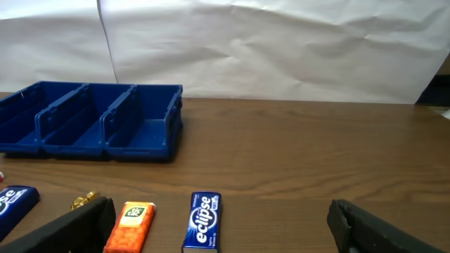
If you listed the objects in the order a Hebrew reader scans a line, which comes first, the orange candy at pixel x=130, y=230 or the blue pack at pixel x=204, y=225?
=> The blue pack
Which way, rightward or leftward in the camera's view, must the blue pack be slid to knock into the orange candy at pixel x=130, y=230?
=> Leftward
